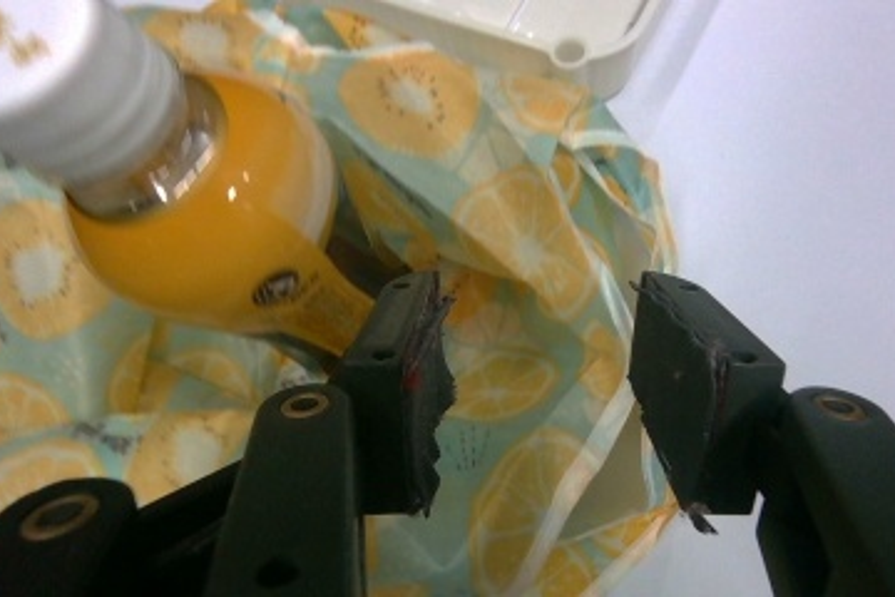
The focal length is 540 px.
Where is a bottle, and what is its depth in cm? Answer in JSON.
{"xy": [187, 160], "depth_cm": 10.0}
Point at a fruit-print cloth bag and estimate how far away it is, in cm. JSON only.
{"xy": [503, 180], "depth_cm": 17.4}
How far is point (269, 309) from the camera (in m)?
0.124
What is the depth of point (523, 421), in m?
0.166
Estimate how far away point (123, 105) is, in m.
0.086
